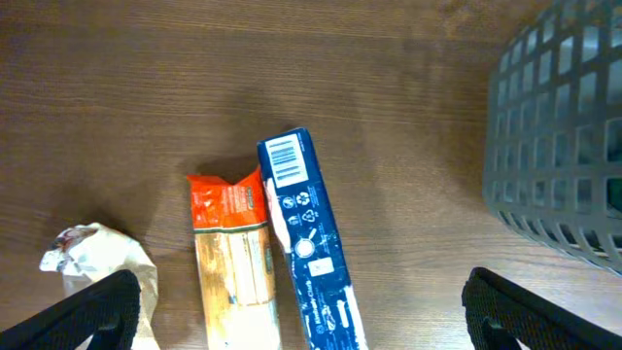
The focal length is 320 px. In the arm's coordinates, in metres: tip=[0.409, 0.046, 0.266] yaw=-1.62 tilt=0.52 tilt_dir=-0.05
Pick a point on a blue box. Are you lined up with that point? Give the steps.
Blue box: pixel (301, 213)
Going straight down, the gripper lands at: (310, 225)
Offset right in the image ~ -0.009 m
Offset up in the image ~ 0.012 m
Image right, in the arm's axes = (cos(yaw), sin(yaw)) = (cos(-1.62), sin(-1.62)) = (-0.049, -0.999)
Image up, in the arm's axes = (-sin(yaw), cos(yaw)) = (0.999, -0.049)
Move = offset right * image right + offset up * image up = -0.009 * (-0.049, -0.999) + 0.012 * (0.999, -0.049) = (0.012, 0.008) m
Goal = tip + move = (0.409, 0.046) + (0.012, 0.008) = (0.421, 0.054) m
Length of the move = sqrt(0.012**2 + 0.008**2) = 0.014 m
Lined up (within 0.02 m)? 0.014 < 0.02, so yes
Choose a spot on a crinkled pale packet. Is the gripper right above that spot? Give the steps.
Crinkled pale packet: pixel (91, 252)
Going straight down, the gripper lands at: (310, 225)
Offset right in the image ~ -0.218 m
Offset up in the image ~ -0.030 m
Image right, in the arm's axes = (cos(yaw), sin(yaw)) = (cos(-1.62), sin(-1.62)) = (-0.049, -0.999)
Image up, in the arm's axes = (-sin(yaw), cos(yaw)) = (0.999, -0.049)
Move = offset right * image right + offset up * image up = -0.218 * (-0.049, -0.999) + (-0.030) * (0.999, -0.049) = (-0.019, 0.219) m
Goal = tip + move = (0.409, 0.046) + (-0.019, 0.219) = (0.390, 0.265) m
Length of the move = sqrt((-0.019)**2 + 0.219**2) = 0.220 m
Lined up (within 0.02 m)? 0.220 >= 0.02, so no
